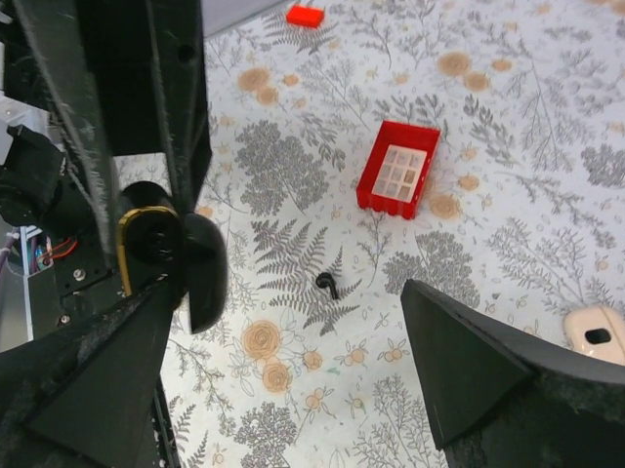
Q: Which object lies further away from the lens, the spot at pixel x=416, y=48 or the spot at pixel x=110, y=87?
A: The spot at pixel x=416, y=48.
Q: Which object lies further away from the lens, the spot at pixel x=92, y=137 or the spot at pixel x=252, y=311?
A: The spot at pixel x=252, y=311.
Q: Which object lies further away from the lens, the spot at pixel x=300, y=403 or the spot at pixel x=146, y=100?
A: The spot at pixel x=300, y=403.
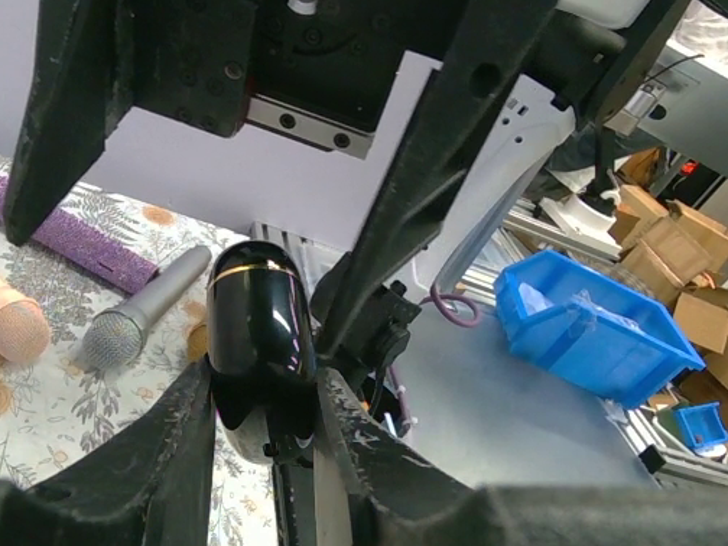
Q: Which object lies further away from the lens, the spot at pixel x=536, y=239 or the spot at pixel x=319, y=135?
A: The spot at pixel x=536, y=239.
Q: Which object lies further away from the lens, the spot at pixel x=380, y=413 or the spot at pixel x=72, y=494?
A: The spot at pixel x=380, y=413.
Q: Which object lies further away from the lens, the spot at pixel x=334, y=15 or the spot at pixel x=587, y=431?
A: The spot at pixel x=587, y=431.
